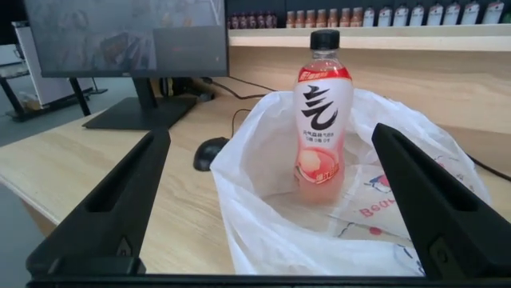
Which of the black cap at 325,37 or the bottle at 323,87 would a wiper moving upward from the image's bottom border reach sooner? Return JSON. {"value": "the bottle"}
Shooting from very close at one fixed distance, which of the black cap at 325,37 or the bottle at 323,87 would need fewer photos stitched together to cover all of it? Return JSON. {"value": "the black cap"}
Moving the bag at 334,252 which way, right or left, would make it less off-centre in the picture? Return JSON. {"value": "left"}
Could the robot's hand more easily wrap fully around the bottle at 323,87 than around the black cap at 325,37? Return JSON. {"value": "no"}
